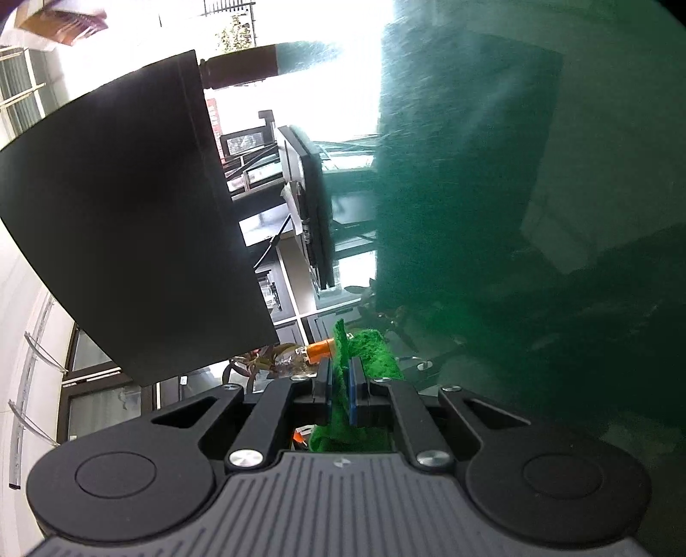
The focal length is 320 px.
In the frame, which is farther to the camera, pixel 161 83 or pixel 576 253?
pixel 161 83

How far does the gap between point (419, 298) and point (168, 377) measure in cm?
56.7

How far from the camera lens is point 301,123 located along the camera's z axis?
1.205 feet

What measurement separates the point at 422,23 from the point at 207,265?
0.418 metres

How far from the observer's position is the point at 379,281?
248mm

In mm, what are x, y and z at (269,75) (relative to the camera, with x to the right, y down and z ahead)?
(-140, -413, 502)

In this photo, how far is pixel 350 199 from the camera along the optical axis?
0.859ft

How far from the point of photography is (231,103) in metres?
2.718

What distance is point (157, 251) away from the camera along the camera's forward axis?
38.4cm

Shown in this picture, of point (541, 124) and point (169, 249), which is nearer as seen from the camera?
point (541, 124)

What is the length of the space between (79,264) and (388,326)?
16.24 inches

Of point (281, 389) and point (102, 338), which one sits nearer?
point (281, 389)

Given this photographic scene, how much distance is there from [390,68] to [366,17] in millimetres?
42

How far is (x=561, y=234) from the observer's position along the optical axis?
7.4cm

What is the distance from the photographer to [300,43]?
0.866 feet

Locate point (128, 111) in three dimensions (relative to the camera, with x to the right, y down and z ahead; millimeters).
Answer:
(-231, -195, 247)

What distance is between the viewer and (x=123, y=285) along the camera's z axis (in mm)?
388

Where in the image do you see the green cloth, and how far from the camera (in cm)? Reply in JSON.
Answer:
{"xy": [369, 351], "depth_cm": 15.3}
